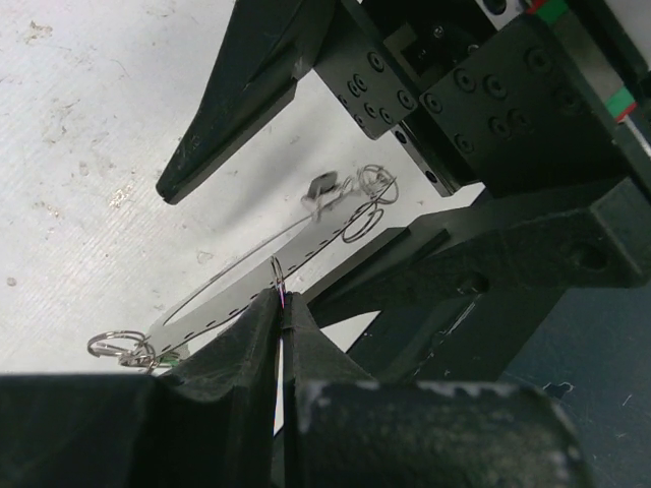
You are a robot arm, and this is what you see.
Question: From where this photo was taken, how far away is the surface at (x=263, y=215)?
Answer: 0.36 meters

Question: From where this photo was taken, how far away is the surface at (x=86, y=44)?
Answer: 0.32 meters

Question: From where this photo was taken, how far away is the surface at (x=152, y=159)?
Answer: 0.34 meters

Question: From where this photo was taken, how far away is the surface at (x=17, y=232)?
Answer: 0.31 meters

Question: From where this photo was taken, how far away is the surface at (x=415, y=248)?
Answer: 0.14 meters

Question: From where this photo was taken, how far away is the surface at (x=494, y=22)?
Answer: 0.10 meters

